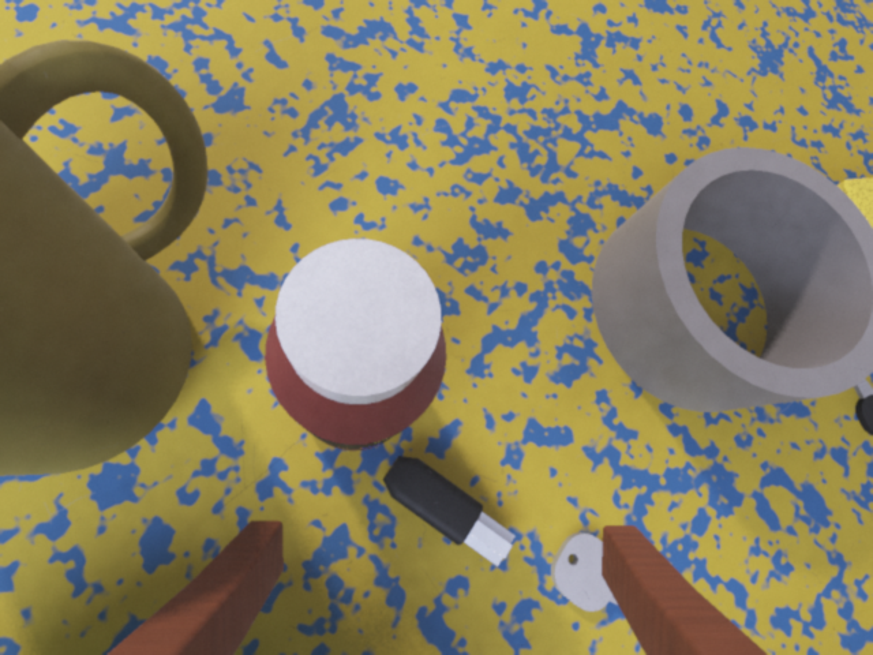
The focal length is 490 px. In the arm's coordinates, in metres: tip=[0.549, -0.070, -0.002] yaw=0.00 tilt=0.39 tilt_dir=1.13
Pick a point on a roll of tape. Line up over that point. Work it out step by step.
Roll of tape: pixel (787, 264)
Where the gripper would land: (417, 526)
Gap right in the image ≈ 0.157 m
Gap up in the image ≈ 0.106 m
Image right, in the arm's axes = (cos(yaw), sin(yaw)) = (cos(0.00), sin(0.00)) = (1.000, 0.000)
Image up, in the arm's axes = (-sin(yaw), cos(yaw)) = (0.000, 1.000)
Move = gap right × image right + gap up × image up = 0.157 × (1.000, 0.000) + 0.106 × (0.000, 1.000) = (0.157, 0.106) m
New position = tip + move = (0.549, -0.070) + (0.157, 0.106) = (0.706, 0.036) m
Length of the move = √(0.157² + 0.106²) = 0.189 m
Lined up already (within 0.02 m)? 0.189 ≥ 0.02, so no
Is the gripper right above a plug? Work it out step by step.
Plug: pixel (446, 508)
Where the gripper would land: (417, 526)
Gap right in the image ≈ 0.008 m
Gap up in the image ≈ 0.007 m
Image right, in the arm's axes = (cos(yaw), sin(yaw)) = (cos(0.00), sin(0.00)) = (1.000, 0.000)
Image up, in the arm's axes = (-sin(yaw), cos(yaw)) = (0.000, 1.000)
Move = gap right × image right + gap up × image up = 0.008 × (1.000, 0.000) + 0.007 × (0.000, 1.000) = (0.008, 0.007) m
New position = tip + move = (0.549, -0.070) + (0.008, 0.007) = (0.557, -0.063) m
Length of the move = √(0.008² + 0.007²) = 0.011 m
Lined up (within 0.02 m)? 0.011 < 0.02, so yes
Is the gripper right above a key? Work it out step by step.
Key: pixel (581, 572)
Where the gripper would land: (417, 526)
Gap right in the image ≈ 0.060 m
Gap up in the image ≈ -0.016 m
Image right, in the arm's axes = (cos(yaw), sin(yaw)) = (cos(0.00), sin(0.00)) = (1.000, 0.000)
Image up, in the arm's axes = (-sin(yaw), cos(yaw)) = (0.000, 1.000)
Move = gap right × image right + gap up × image up = 0.060 × (1.000, 0.000) + (-0.016) × (0.000, 1.000) = (0.060, -0.016) m
New position = tip + move = (0.549, -0.070) + (0.060, -0.016) = (0.609, -0.086) m
Length of the move = √(0.060² + (-0.016)²) = 0.062 m
Lined up (within 0.02 m)? 0.062 ≥ 0.02, so no
